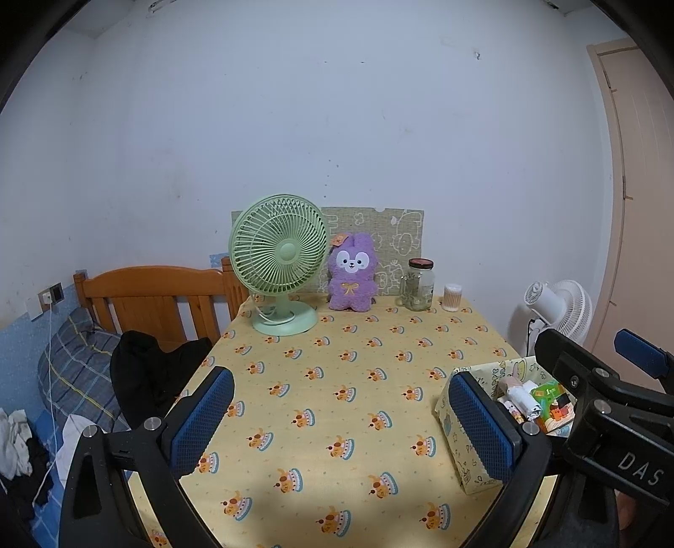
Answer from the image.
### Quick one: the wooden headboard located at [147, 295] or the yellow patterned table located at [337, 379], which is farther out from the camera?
the wooden headboard

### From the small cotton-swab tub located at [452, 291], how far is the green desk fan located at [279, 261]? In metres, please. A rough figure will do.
approximately 0.49 m

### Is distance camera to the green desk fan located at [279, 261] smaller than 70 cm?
yes

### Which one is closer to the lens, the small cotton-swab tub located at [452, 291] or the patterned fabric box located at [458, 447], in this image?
the patterned fabric box

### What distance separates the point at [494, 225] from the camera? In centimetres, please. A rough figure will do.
approximately 75 cm

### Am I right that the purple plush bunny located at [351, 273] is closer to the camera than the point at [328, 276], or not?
yes

